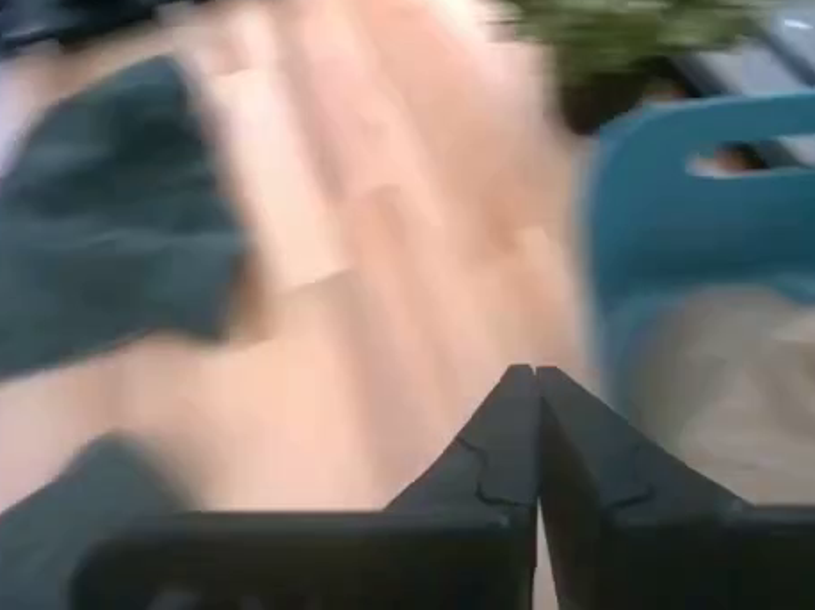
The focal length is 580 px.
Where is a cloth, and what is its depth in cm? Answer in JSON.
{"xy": [84, 255], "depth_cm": 29.2}
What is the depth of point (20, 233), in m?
0.295
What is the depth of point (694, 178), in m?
0.251
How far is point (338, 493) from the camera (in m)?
0.276
